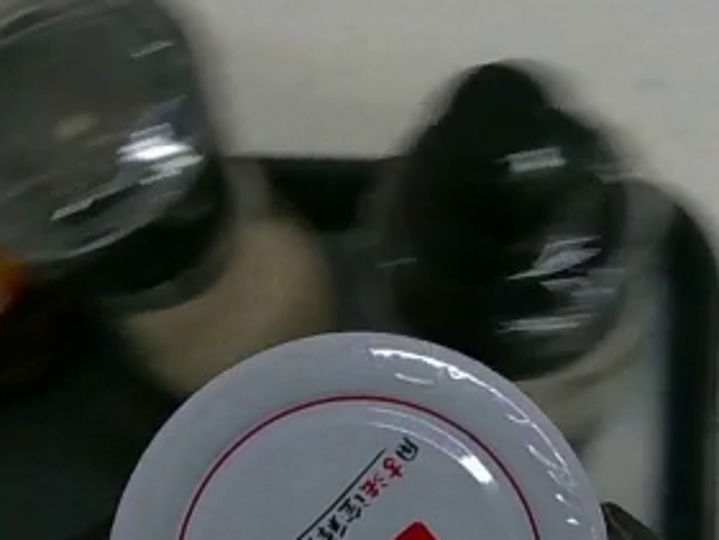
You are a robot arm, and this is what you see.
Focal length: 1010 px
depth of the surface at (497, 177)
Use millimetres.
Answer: Roughly 177 mm
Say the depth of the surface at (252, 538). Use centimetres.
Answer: Roughly 12.2 cm
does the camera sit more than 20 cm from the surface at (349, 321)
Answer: Yes
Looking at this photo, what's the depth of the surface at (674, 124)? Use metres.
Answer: Roughly 0.326 m
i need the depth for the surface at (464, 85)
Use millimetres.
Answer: Roughly 179 mm
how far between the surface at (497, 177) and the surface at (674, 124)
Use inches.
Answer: Roughly 6.7 in
